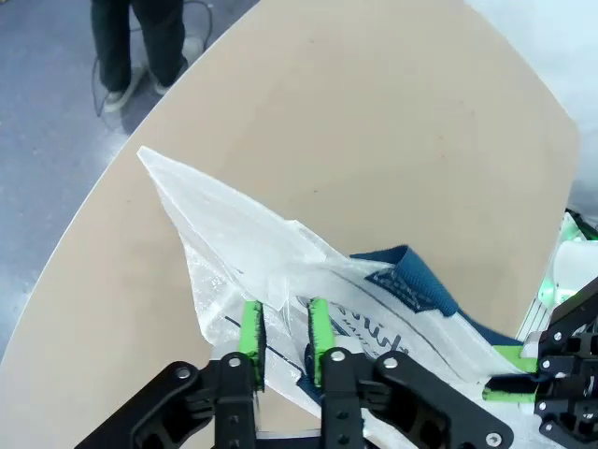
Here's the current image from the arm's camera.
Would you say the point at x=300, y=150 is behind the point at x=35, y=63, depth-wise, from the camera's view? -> no
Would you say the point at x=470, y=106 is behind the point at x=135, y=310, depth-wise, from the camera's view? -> yes
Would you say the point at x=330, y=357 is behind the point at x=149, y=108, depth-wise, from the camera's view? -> no
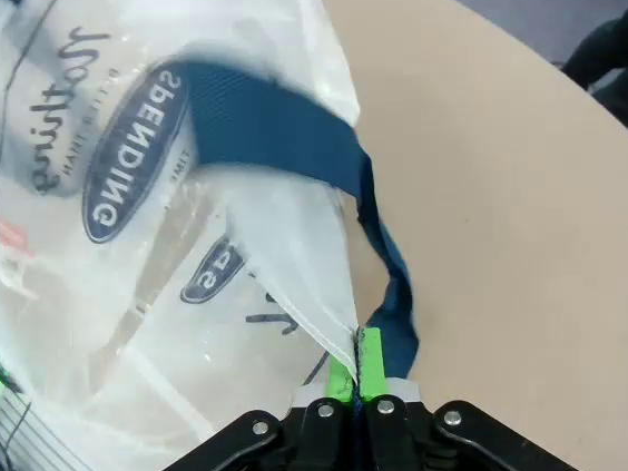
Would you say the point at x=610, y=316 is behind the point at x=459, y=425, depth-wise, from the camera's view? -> yes
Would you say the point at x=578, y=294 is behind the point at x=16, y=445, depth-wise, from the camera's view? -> no
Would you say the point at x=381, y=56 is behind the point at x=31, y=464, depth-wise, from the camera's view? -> no
